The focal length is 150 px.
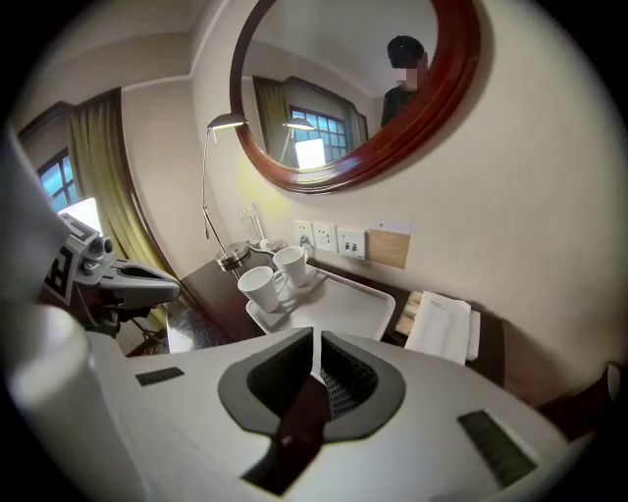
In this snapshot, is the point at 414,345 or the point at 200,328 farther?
the point at 200,328

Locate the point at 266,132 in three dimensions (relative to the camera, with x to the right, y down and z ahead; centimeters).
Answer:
(-17.2, -41.2, 40.3)

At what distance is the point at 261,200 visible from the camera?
2.061 feet

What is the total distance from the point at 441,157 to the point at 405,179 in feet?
0.260

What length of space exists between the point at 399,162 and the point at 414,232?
14.9cm

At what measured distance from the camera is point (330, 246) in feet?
1.540

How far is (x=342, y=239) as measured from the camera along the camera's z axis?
1.393ft

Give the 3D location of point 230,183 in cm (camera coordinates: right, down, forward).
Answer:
(-53.5, -43.2, 78.0)

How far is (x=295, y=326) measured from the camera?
308 mm

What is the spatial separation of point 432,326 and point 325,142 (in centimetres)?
46.5

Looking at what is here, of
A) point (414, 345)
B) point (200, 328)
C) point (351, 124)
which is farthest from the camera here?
point (200, 328)

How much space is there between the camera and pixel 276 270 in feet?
1.742

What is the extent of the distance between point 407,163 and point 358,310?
1.061ft

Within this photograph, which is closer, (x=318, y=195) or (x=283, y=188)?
(x=318, y=195)

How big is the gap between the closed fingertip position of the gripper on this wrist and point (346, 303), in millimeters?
254

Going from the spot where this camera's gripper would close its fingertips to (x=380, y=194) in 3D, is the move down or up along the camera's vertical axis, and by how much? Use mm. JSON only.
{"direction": "up", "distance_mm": 184}

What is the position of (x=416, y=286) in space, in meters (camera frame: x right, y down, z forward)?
(0.256, 0.085, 0.333)

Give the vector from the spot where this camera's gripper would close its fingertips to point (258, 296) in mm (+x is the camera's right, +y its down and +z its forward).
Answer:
(-118, 39, 191)

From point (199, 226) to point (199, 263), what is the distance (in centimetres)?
31.3

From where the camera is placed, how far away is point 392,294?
1.138ft

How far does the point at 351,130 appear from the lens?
0.251 meters

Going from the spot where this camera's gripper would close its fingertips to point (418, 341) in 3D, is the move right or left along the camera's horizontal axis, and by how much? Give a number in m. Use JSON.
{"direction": "right", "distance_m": 0.193}

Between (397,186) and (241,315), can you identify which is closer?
(397,186)

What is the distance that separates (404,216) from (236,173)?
2.647ft

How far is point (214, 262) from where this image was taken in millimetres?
678

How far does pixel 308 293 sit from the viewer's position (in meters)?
0.382

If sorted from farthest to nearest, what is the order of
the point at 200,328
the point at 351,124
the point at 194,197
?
the point at 194,197
the point at 200,328
the point at 351,124
